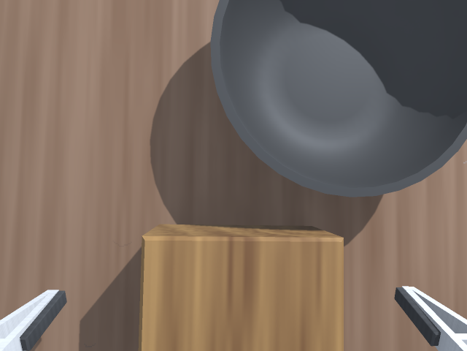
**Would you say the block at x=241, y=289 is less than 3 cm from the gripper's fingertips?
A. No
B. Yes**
B. Yes

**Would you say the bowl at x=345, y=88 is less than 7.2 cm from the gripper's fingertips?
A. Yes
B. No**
B. No

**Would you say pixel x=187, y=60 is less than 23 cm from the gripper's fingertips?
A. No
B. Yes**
B. Yes

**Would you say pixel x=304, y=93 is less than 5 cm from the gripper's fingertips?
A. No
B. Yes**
A. No

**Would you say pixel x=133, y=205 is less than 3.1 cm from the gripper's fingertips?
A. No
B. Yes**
A. No

